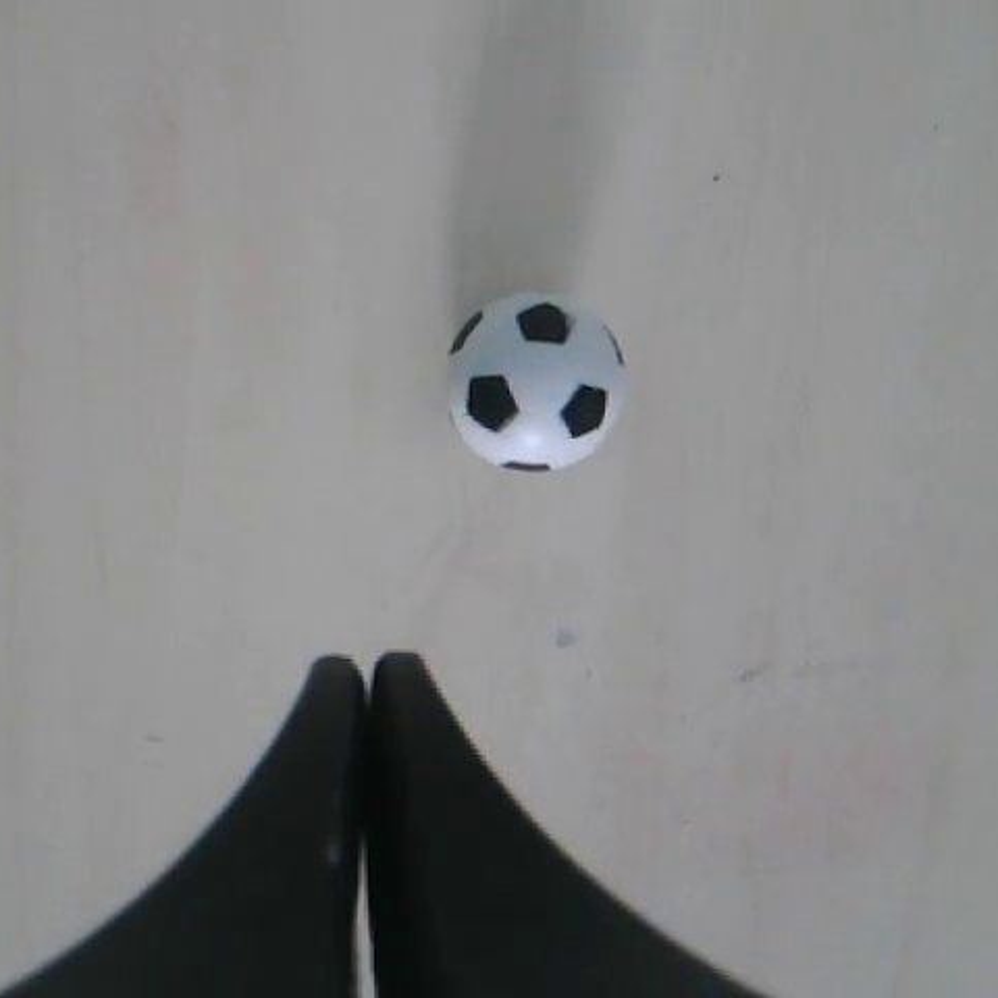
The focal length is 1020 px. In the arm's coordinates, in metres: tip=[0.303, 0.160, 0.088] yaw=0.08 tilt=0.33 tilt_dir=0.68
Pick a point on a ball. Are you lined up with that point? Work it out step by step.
Ball: pixel (535, 362)
Where the gripper would land: (239, 528)
Error right in the picture ≈ 0.050 m
Error up in the picture ≈ 0.037 m
Picture right, in the arm's axes = (cos(yaw), sin(yaw)) = (cos(0.08), sin(0.08)) = (0.997, 0.080)
Picture up, in the arm's axes = (-sin(yaw), cos(yaw)) = (-0.080, 0.997)
Move = error right × picture right + error up × picture up = 0.050 × (0.997, 0.080) + 0.037 × (-0.080, 0.997) = (0.047, 0.041) m
New position = tip + move = (0.303, 0.160) + (0.047, 0.041) = (0.350, 0.201) m
Distance to move = √(0.047² + 0.041²) = 0.062 m
Lined up (within 0.02 m)? 0.062 ≥ 0.02, so no
